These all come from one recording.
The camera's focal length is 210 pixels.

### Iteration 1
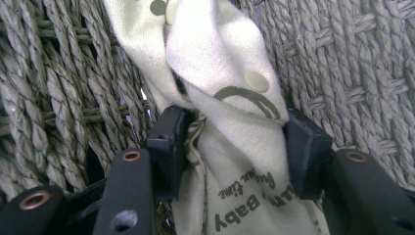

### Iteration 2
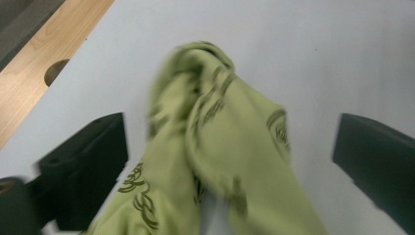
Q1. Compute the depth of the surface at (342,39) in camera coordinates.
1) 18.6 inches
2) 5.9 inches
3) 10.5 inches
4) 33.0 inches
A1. 3)

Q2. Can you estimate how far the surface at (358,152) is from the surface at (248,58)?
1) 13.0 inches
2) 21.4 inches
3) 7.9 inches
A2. 3)

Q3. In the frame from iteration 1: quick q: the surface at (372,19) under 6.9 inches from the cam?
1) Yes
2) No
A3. 1)

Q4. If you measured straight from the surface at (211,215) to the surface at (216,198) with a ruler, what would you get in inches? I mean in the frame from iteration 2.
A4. 0.6 inches

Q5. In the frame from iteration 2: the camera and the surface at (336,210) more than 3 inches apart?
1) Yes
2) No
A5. 1)

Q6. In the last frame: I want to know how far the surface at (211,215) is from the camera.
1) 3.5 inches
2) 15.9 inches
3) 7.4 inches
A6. 3)

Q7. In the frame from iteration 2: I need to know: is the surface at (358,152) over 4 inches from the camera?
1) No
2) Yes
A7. 1)

